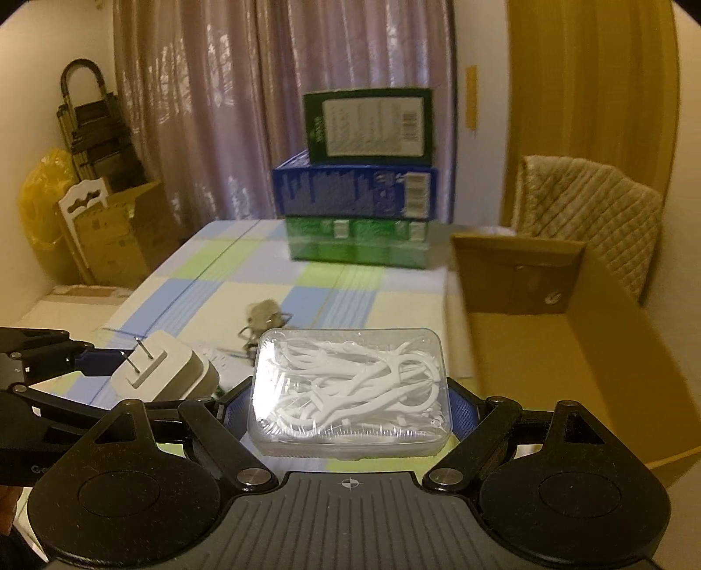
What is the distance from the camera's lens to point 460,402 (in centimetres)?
10.6

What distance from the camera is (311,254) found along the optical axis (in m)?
0.610

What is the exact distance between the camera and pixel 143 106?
4.506 ft

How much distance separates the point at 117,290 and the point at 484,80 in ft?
4.929

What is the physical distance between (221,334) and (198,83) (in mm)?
1530

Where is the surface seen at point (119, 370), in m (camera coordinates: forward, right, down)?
(0.172, -0.149, 0.043)

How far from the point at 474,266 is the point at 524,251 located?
0.242 feet

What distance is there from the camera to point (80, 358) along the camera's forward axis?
6.13 inches

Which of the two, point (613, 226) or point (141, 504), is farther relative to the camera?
point (613, 226)

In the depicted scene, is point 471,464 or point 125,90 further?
point 125,90

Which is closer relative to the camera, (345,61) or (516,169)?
(516,169)

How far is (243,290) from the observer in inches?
22.21

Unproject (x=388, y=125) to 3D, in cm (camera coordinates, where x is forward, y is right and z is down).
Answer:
(43.8, 5.9, -26.6)

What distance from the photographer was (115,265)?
44.14 inches

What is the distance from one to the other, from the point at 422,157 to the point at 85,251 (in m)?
1.439

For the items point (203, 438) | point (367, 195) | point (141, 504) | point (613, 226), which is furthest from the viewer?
point (613, 226)

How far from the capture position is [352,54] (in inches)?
44.46

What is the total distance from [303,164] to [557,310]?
48.0 cm

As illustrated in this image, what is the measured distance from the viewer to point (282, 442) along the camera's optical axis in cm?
10.4

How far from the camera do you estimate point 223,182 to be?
5.314ft

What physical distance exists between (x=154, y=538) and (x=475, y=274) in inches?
17.68

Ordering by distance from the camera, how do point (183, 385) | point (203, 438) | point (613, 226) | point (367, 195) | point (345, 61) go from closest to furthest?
point (203, 438)
point (183, 385)
point (367, 195)
point (613, 226)
point (345, 61)

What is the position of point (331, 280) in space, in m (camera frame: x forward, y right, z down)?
(0.568, -0.031, -0.040)
